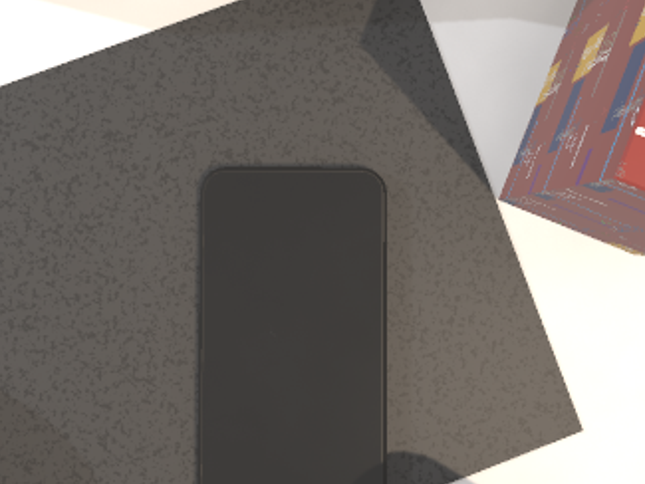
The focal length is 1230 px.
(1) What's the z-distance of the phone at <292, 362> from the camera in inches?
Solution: Somewhere near 19.9 in.
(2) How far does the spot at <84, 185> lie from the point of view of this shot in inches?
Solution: Estimated at 20.2 in.
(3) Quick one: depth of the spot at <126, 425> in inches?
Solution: 20.3 in.
